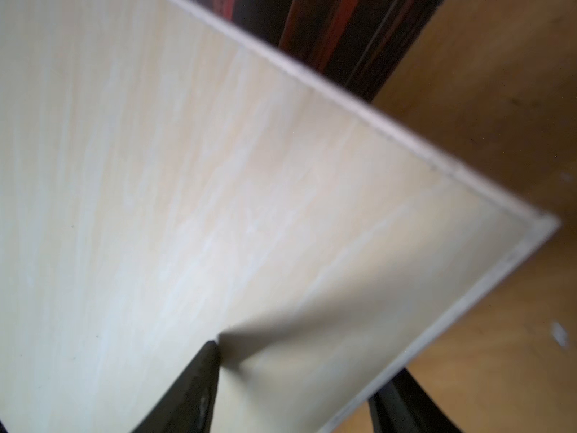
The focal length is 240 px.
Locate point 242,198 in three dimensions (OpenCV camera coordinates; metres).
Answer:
(-0.014, -0.005, 0.073)

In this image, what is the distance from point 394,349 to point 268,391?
5.1 cm

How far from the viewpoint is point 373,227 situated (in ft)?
0.199

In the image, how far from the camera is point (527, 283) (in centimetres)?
13.0

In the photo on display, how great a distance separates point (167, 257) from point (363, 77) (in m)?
0.363

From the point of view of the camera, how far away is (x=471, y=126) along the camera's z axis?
187 millimetres

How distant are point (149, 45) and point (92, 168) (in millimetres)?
51

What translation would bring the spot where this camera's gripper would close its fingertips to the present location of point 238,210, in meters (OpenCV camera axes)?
(-0.014, -0.052, -0.021)

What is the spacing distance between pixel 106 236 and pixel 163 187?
1.60 inches

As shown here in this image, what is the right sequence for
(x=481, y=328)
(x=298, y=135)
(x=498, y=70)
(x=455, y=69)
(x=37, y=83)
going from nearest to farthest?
(x=298, y=135) < (x=37, y=83) < (x=481, y=328) < (x=498, y=70) < (x=455, y=69)

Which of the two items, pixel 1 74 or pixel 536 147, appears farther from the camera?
pixel 536 147

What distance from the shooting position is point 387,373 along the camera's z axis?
69mm

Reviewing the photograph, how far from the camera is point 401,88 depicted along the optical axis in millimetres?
288

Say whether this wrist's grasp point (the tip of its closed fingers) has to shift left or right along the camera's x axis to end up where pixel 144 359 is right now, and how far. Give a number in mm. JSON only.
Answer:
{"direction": "left", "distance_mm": 65}

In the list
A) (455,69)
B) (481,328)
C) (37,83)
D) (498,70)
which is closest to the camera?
(37,83)

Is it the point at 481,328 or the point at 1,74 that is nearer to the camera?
the point at 1,74

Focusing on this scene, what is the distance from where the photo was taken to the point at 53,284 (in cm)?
12.0

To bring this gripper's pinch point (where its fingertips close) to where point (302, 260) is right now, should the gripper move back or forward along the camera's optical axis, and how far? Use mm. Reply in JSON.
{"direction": "back", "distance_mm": 25}

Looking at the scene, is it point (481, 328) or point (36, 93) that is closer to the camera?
point (36, 93)

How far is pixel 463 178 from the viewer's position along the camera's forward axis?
5.2cm

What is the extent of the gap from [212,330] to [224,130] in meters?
0.069

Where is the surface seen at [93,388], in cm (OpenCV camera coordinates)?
(-10.8, 8.8, 13.1)

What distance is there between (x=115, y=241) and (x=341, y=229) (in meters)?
0.092

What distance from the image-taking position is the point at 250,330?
0.085m

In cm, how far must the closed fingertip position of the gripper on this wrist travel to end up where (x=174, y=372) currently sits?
5.2

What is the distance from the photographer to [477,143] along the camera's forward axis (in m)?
0.179

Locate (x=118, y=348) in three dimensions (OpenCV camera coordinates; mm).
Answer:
(-82, 59, 115)
